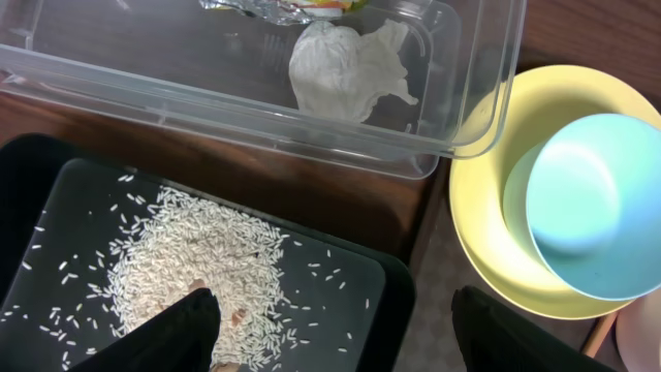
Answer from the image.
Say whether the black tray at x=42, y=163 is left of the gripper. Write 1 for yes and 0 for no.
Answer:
1
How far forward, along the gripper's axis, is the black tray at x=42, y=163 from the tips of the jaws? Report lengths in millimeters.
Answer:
138 mm
